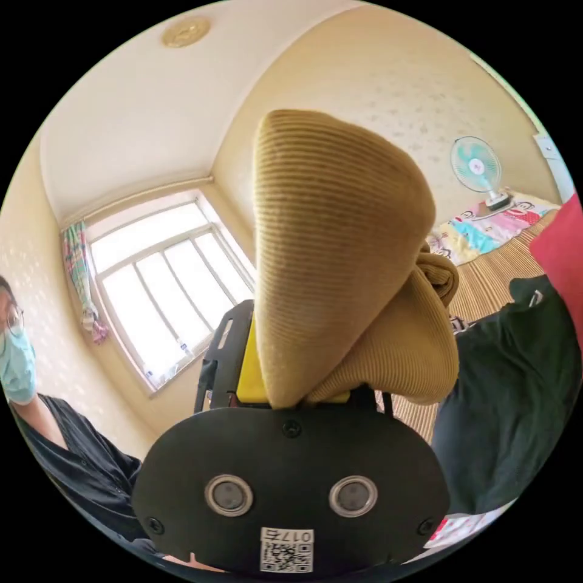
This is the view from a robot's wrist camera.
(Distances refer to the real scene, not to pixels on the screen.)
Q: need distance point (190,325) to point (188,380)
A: About 0.76 m.
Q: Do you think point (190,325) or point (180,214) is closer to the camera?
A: Point (190,325).
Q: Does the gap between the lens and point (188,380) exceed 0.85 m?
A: Yes.
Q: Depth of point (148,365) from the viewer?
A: About 1.58 m.
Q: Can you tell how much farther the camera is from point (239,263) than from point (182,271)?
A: About 0.55 m.
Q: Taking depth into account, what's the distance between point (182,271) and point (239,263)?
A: About 0.97 m.
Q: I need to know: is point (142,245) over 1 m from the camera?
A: Yes.
